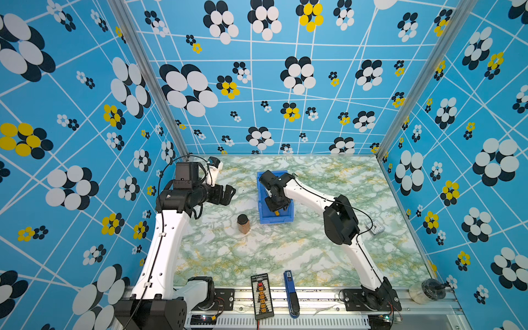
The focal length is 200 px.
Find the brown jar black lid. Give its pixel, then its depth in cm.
(243, 222), 84.9 cm
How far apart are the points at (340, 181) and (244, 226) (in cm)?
57.8
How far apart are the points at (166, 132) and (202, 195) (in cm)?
65.1
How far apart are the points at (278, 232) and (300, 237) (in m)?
0.099
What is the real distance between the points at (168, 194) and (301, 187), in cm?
39.7
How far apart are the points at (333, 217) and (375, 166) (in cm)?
75.4
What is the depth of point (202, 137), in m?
1.172
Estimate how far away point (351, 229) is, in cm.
60.9
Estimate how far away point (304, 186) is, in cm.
67.9
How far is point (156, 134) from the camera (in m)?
0.978
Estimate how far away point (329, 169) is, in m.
1.154
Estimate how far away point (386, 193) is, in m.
1.048
